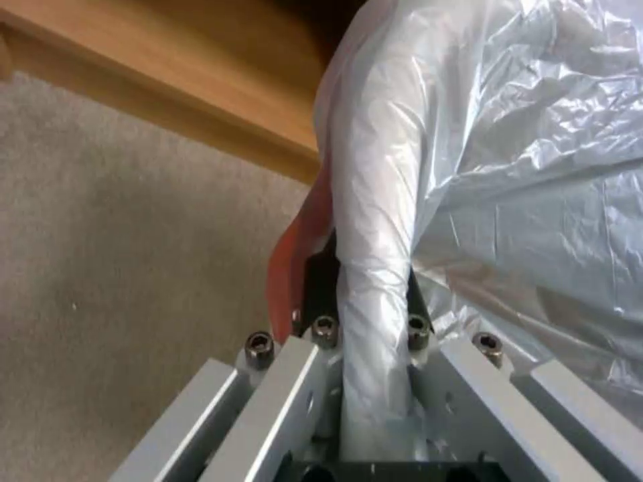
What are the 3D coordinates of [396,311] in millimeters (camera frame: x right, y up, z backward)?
(22, -16, -99)

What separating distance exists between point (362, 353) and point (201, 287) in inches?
12.07

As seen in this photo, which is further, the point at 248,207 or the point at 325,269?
the point at 248,207

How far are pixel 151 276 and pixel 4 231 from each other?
123 mm

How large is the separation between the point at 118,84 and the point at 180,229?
134 millimetres

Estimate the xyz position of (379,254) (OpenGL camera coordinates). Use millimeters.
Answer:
(17, -3, -101)

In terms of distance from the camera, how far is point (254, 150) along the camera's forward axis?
17.07 inches

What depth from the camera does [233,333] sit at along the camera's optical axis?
36.6cm

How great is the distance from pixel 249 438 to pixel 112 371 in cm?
29.7

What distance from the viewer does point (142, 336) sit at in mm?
320

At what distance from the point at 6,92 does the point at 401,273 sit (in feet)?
1.40

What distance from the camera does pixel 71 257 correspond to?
310mm

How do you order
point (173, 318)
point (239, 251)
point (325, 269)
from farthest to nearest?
point (239, 251)
point (173, 318)
point (325, 269)

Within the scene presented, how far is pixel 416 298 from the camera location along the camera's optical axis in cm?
11.4

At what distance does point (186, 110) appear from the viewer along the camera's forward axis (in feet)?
1.25

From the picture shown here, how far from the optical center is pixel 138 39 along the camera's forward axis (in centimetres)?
34.4

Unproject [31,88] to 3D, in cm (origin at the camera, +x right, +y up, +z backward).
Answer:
(-30.6, 12.1, -33.8)

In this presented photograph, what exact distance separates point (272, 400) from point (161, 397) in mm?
288

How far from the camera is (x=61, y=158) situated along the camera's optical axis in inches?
13.06

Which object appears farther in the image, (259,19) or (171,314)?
(259,19)

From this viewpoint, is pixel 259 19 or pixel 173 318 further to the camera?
pixel 259 19

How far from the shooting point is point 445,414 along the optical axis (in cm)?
8.7

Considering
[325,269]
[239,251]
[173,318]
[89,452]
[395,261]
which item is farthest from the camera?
[239,251]
